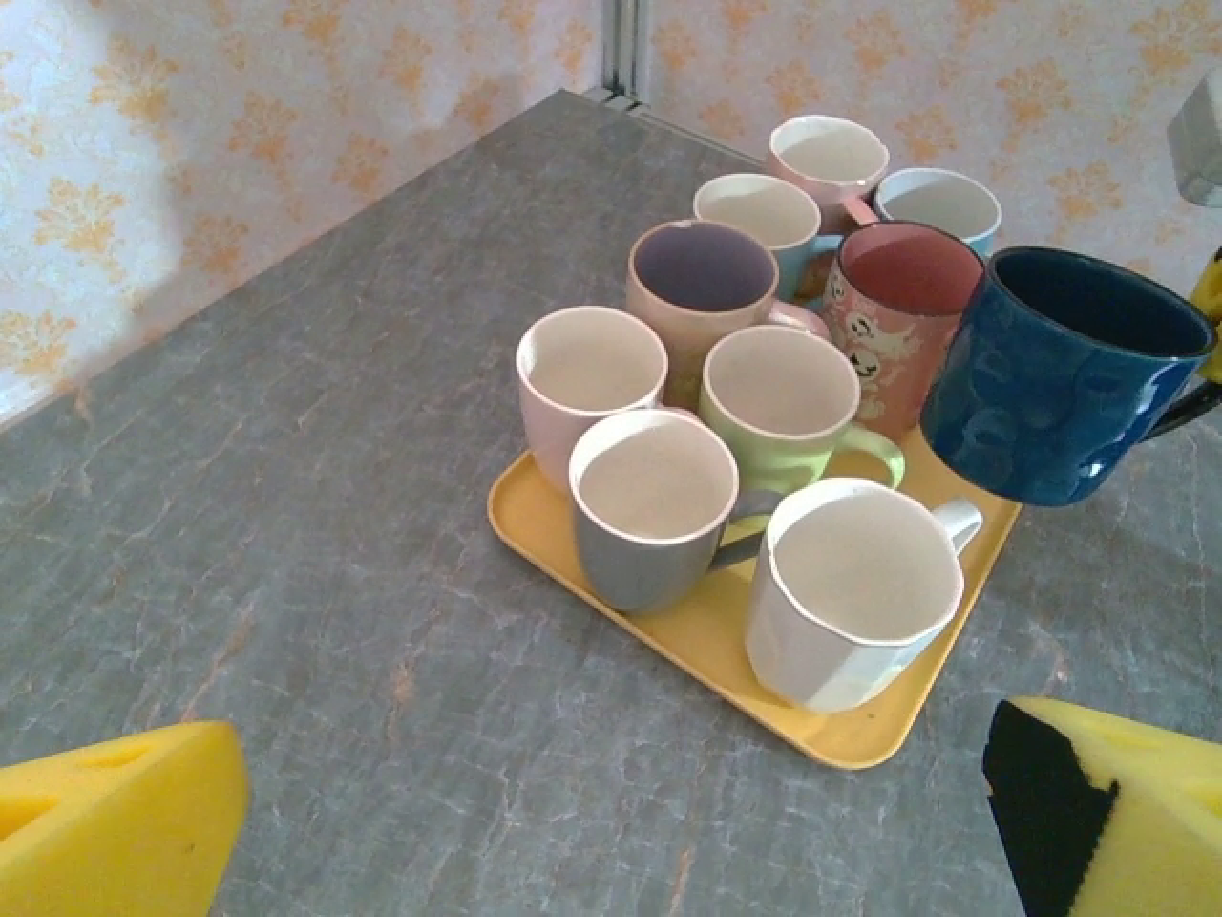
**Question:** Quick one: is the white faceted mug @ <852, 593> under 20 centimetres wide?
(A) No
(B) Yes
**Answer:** (B) Yes

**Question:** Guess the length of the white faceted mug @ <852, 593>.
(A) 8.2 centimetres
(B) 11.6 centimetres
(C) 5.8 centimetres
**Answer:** (B) 11.6 centimetres

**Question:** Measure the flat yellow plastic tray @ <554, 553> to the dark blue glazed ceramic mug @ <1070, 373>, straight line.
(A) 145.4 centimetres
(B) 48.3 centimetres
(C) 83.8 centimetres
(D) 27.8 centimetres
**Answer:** (D) 27.8 centimetres

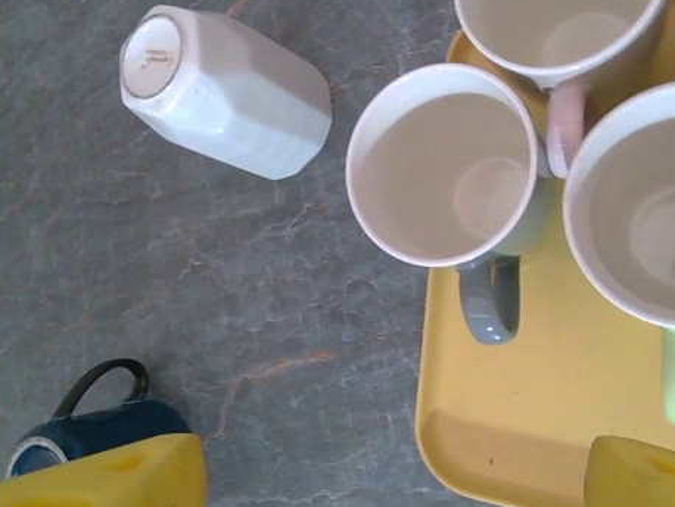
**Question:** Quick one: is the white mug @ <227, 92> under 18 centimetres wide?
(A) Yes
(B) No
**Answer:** (A) Yes

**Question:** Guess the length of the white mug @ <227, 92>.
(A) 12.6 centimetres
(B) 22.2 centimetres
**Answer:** (A) 12.6 centimetres

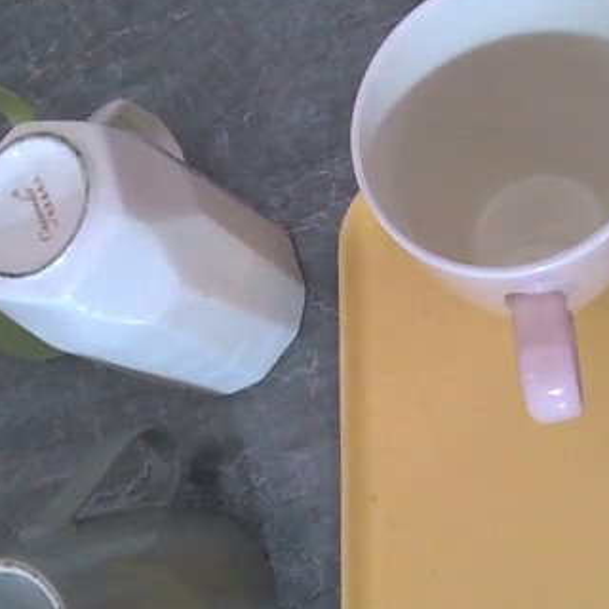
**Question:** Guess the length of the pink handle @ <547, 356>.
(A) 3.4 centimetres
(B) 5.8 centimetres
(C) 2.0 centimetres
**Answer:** (A) 3.4 centimetres

